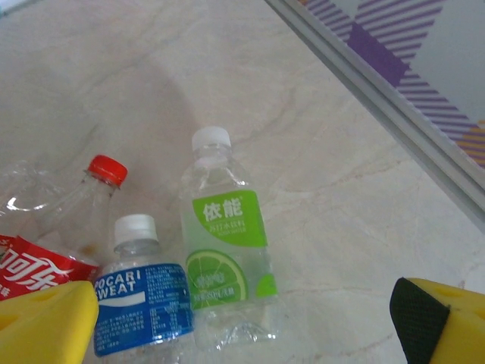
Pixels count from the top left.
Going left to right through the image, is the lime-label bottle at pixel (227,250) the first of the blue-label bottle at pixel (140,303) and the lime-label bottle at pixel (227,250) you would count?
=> no
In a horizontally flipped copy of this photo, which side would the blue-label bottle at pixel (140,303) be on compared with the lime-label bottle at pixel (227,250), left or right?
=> right
